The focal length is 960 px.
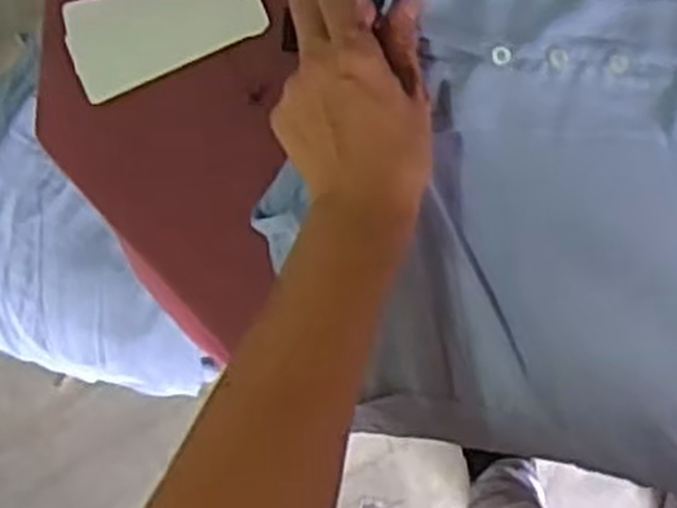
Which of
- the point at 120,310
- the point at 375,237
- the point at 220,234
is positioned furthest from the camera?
the point at 120,310

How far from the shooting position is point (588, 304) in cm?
53.4

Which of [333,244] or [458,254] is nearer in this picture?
[333,244]

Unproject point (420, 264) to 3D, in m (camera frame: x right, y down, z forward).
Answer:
(0.046, 0.006, 0.537)

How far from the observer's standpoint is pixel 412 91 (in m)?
0.500

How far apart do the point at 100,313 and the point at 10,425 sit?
2.302ft

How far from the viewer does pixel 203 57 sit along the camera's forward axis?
560mm

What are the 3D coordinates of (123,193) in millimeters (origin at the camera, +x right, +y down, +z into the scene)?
(-132, -38, 603)

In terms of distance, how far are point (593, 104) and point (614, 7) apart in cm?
5.4

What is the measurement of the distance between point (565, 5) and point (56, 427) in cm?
108.8

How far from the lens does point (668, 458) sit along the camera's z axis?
525mm

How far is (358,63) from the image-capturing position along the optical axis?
0.482 m

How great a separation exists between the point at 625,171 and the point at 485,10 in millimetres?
118

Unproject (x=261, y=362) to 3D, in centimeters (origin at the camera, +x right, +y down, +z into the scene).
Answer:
(-3.3, 4.6, 42.3)

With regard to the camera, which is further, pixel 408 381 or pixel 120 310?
pixel 120 310

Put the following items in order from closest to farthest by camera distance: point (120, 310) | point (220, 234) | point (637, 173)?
point (637, 173)
point (220, 234)
point (120, 310)

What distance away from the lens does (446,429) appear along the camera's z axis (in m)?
0.557

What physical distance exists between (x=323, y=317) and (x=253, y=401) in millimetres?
50

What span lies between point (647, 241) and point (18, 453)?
1211 mm

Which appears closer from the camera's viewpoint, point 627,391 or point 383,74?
point 383,74

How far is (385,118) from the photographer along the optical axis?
18.83 inches

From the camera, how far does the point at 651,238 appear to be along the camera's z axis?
1.702 ft

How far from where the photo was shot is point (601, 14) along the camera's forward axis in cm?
50.4
